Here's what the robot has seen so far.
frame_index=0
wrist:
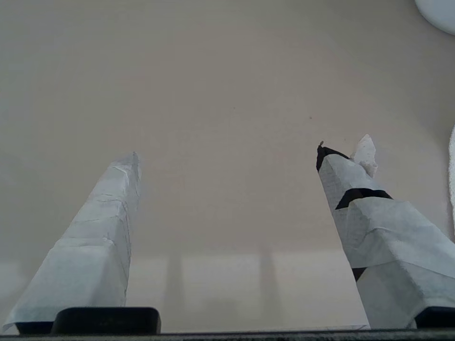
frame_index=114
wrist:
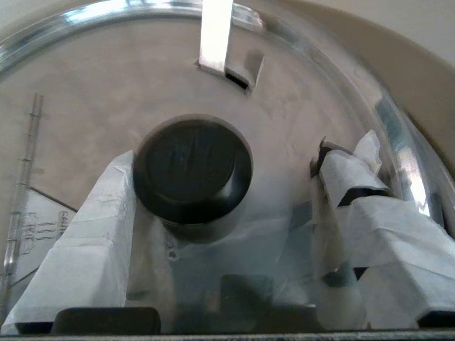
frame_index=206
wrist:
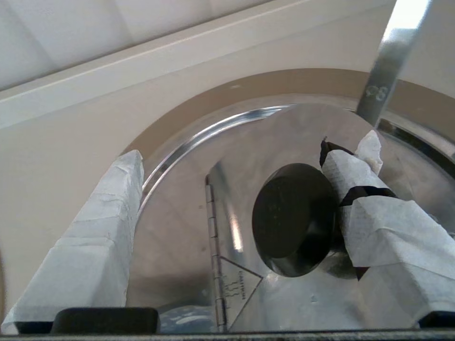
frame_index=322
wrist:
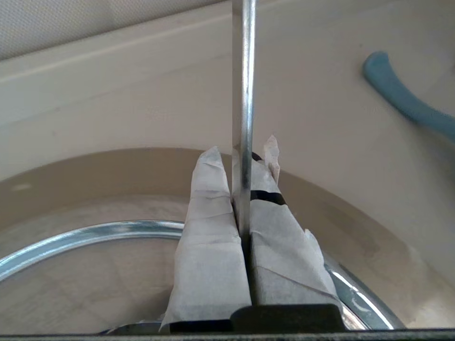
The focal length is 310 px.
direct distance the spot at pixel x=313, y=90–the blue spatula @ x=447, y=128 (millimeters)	83
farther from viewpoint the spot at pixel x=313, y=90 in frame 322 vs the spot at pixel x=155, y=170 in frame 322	spot at pixel x=313, y=90 in frame 322
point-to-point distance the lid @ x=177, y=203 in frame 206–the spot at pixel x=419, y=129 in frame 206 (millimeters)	167
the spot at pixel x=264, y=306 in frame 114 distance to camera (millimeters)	87
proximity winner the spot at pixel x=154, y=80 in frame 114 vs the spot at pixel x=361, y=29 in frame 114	spot at pixel x=154, y=80 in frame 114
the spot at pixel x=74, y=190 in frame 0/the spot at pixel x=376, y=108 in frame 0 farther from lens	spot at pixel x=376, y=108 in frame 0
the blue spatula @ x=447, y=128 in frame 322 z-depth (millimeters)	191
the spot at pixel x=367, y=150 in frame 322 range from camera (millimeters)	184
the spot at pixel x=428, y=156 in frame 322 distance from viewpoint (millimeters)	188
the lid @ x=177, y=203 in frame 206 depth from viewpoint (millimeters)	211
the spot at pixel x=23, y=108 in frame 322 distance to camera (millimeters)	158
